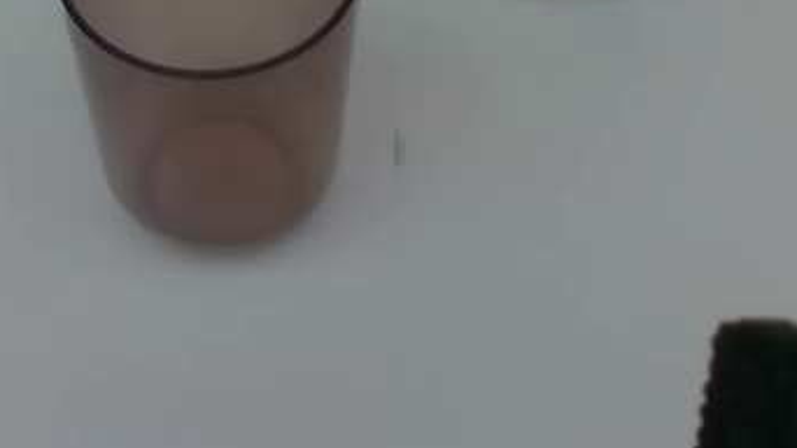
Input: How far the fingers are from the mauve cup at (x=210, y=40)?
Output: I'd put it at 10.2 inches.
